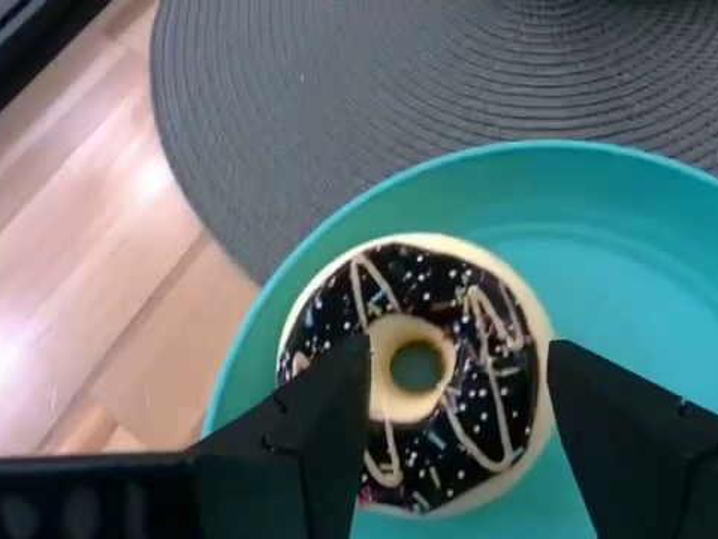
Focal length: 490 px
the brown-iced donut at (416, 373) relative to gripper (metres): 0.01 left; 0.02 down; 0.03 forward
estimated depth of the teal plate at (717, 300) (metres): 0.16
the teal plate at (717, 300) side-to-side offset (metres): 0.09 right
